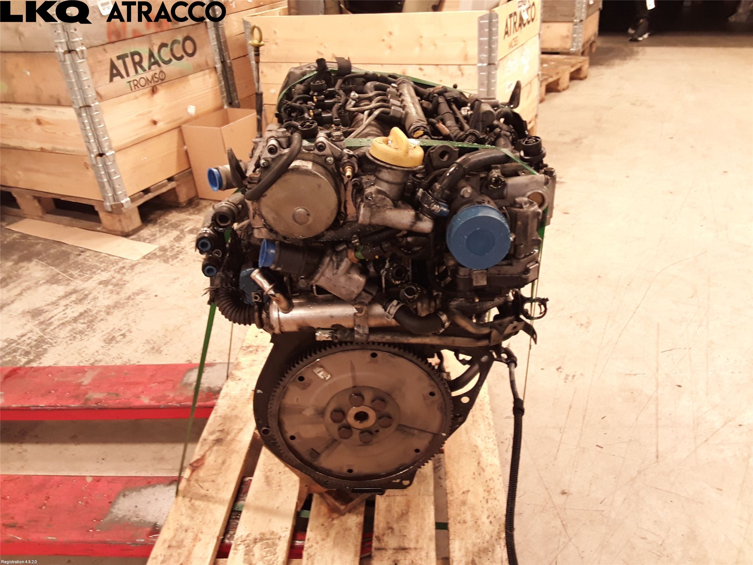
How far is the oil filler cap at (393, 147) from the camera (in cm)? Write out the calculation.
Edges: (372, 141), (423, 158)
Real size ≈ 6.7 cm
Size in pixels = √((423 - 372)² + (158 - 141)²) = 54 px
Focal length ≈ 610 px
Distance = focal length × real size / size in pixels = 610 × 6.7 / 54 = 75.7 cm
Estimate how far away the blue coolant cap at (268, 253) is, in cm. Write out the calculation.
Edges: (269, 239), (265, 267)
Real size ≈ 3.8 cm
Size in pixels = √((269 - 265)² + (267 - 239)²) = 28 px
Distance = focal length × real size / size in pixels = 610 × 3.8 / 28 = 82.8 cm
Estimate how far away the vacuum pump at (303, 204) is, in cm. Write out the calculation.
Edges: (329, 172), (273, 230)
Real size ≈ 10.6 cm
Size in pixels = √((329 - 273)² + (230 - 172)²) = 81 px
Distance = focal length × real size / size in pixels = 610 × 10.6 / 81 = 79.8 cm
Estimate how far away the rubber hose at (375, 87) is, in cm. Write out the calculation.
Edges: (364, 87), (389, 86)
Real size ≈ 4.4 cm
Size in pixels = √((389 - 364)² + (87 - 86)²) = 25 px
Distance = focal length × real size / size in pixels = 610 × 4.4 / 25 = 107.4 cm
